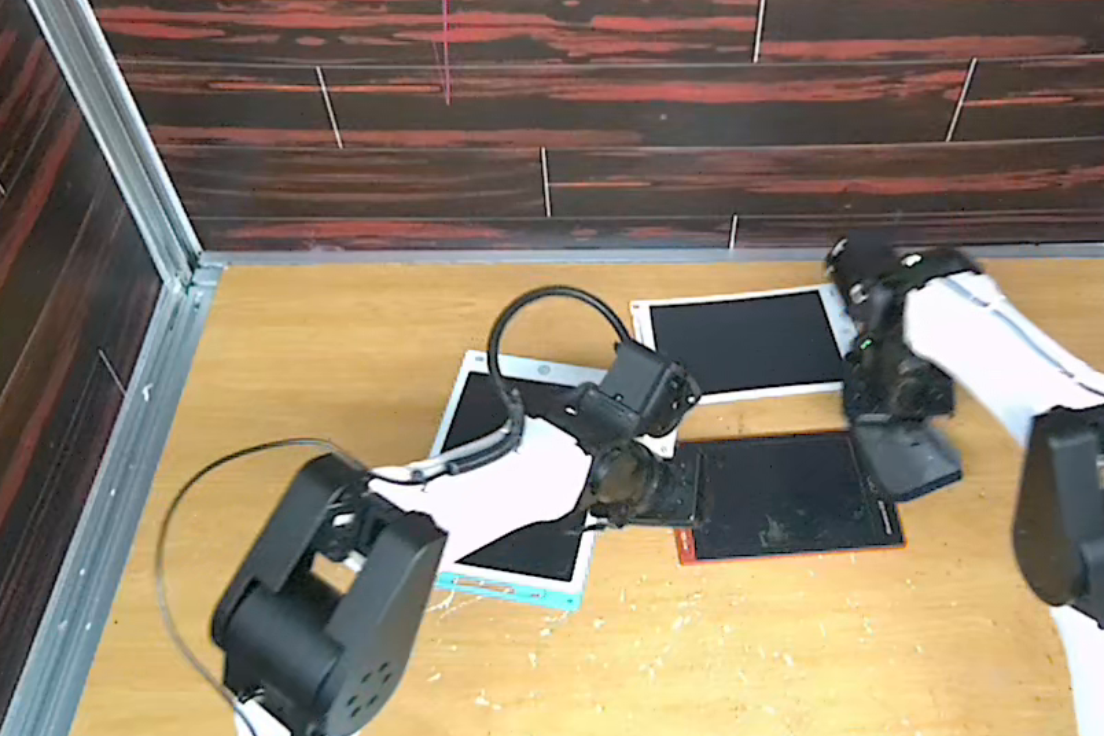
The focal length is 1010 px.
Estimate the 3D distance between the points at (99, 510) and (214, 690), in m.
0.615
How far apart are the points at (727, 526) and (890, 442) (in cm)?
18.3
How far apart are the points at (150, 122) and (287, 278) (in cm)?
22.7
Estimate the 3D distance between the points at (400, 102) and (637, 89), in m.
0.252
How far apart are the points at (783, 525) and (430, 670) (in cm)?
36.1
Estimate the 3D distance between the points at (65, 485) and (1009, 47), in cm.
105.7
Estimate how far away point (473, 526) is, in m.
0.597
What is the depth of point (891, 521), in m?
0.995
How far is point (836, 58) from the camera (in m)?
1.032
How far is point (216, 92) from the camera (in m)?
1.060
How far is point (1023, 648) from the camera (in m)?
0.915
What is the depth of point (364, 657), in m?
0.512
